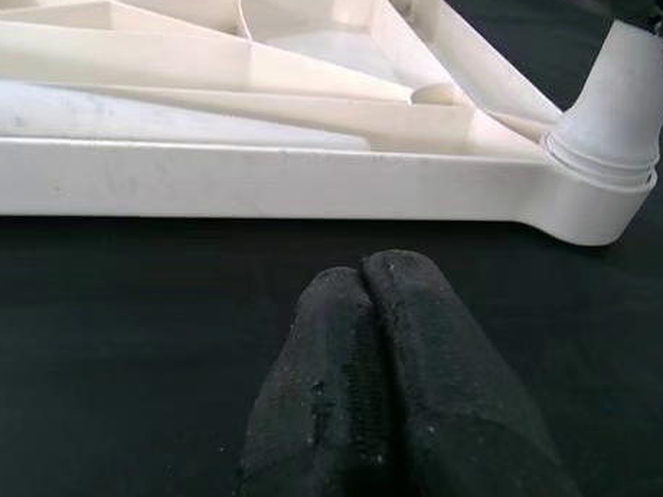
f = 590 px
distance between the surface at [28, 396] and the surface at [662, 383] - 21.6cm.
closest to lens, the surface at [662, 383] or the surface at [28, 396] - The surface at [28, 396].
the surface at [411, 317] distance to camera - 7.3cm.
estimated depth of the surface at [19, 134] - 21.5cm.
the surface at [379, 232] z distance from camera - 24.6cm.
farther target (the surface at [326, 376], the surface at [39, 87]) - The surface at [39, 87].
